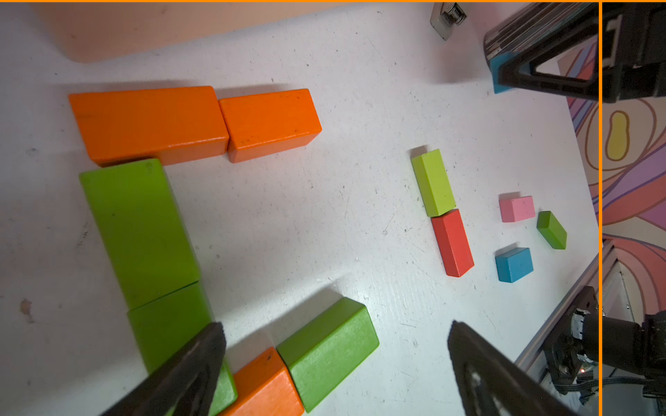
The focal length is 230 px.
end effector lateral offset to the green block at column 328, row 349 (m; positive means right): -0.003
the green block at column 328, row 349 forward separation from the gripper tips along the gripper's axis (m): 0.027
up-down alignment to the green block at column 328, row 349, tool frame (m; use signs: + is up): -0.049
